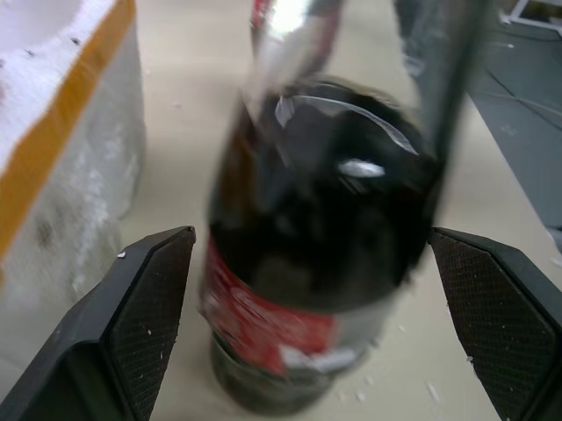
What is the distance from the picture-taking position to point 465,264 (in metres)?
0.08

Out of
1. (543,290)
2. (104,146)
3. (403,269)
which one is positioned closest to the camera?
(543,290)

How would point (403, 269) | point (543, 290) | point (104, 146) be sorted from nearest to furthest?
point (543, 290) → point (403, 269) → point (104, 146)

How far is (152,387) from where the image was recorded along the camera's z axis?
0.235 ft

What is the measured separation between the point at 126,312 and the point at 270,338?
0.04 meters

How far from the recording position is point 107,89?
0.15 meters

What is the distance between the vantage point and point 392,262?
84 mm

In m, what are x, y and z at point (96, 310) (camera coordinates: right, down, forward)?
(-0.033, 0.018, 0.061)

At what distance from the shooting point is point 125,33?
158mm

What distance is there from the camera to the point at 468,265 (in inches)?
3.25

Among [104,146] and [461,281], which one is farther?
[104,146]

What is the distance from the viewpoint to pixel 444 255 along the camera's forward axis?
9.3cm

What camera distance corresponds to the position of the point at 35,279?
0.10 meters

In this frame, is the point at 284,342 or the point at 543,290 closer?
the point at 543,290

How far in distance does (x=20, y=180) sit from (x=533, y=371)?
120mm

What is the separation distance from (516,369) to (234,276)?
0.06 m

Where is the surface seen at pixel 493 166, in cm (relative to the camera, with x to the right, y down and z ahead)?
(17.6, -3.8, 28.4)

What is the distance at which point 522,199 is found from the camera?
0.26 metres

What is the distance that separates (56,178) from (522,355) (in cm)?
13.0

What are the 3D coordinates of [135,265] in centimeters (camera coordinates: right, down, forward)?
(-3.0, 1.1, 7.1)
